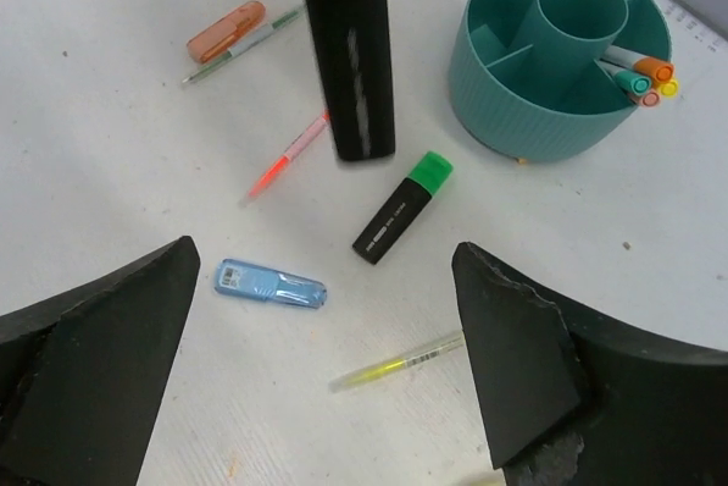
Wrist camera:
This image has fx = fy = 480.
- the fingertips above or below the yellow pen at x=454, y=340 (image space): above
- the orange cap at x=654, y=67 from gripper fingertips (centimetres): 26.8
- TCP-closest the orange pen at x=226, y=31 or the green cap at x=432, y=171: green cap
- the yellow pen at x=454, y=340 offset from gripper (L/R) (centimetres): right: 8.8
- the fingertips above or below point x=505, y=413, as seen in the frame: above
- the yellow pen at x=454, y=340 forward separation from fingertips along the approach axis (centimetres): 6.2
